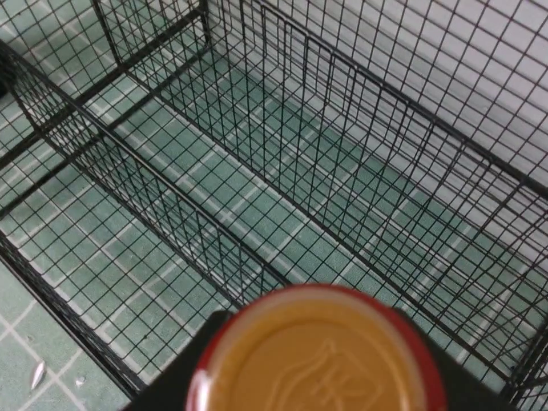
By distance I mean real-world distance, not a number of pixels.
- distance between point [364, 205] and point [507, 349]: 14.1 centimeters
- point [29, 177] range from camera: 43.8 centimeters
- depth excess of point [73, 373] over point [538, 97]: 5.6 centimeters
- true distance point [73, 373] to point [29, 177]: 17.3 centimeters
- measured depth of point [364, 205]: 39.5 centimeters
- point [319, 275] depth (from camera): 38.0 centimeters
